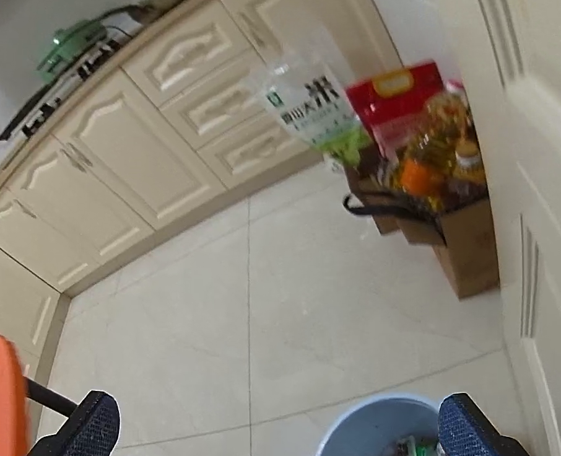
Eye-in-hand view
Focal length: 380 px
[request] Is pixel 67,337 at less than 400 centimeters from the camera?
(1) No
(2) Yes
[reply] 2
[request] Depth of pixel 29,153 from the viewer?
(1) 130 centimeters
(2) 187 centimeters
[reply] 1
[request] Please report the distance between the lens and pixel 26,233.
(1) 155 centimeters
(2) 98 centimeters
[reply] 1
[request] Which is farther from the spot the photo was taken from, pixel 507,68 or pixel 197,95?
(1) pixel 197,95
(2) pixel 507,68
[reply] 1
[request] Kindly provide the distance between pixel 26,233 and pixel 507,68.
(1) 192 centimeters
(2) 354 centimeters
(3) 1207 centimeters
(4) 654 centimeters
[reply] 1
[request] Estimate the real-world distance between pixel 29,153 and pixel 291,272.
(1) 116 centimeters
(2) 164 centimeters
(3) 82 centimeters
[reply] 1
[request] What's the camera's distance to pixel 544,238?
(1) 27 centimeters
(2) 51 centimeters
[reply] 1
